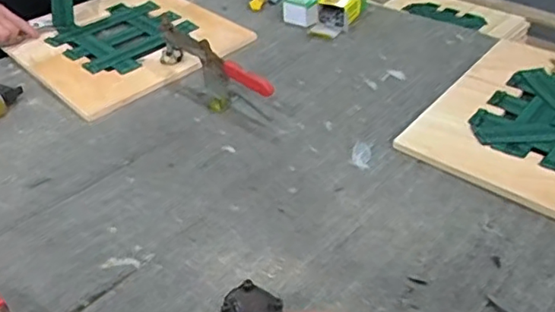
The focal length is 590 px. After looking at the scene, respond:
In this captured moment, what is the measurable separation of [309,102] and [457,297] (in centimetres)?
43.1

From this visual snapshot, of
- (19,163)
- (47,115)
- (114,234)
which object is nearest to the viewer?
(114,234)

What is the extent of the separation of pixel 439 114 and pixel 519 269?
0.991ft

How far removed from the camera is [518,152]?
86.4cm

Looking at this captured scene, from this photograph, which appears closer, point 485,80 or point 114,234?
point 114,234

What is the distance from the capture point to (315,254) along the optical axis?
0.739 metres

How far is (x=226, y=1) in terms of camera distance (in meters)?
1.349

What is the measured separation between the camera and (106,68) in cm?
110.6

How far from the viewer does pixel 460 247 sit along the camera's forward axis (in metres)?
0.743

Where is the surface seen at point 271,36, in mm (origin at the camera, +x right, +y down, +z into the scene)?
(-14, -251, 1205)

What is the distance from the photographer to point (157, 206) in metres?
0.827

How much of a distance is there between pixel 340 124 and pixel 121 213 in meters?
0.378

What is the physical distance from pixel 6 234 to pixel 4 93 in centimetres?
34.0

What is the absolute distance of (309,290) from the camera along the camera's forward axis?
2.292ft

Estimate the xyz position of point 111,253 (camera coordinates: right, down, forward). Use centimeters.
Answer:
(-21.3, 12.4, 75.8)

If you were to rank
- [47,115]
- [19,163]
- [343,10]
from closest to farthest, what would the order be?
[19,163] < [47,115] < [343,10]

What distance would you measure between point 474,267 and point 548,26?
1573 millimetres

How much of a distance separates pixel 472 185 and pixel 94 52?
0.753 m

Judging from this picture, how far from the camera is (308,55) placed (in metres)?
1.143

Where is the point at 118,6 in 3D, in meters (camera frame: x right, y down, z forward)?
(-0.367, -0.345, 1.314)

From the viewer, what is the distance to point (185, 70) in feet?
3.601

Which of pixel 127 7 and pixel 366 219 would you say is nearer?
pixel 366 219
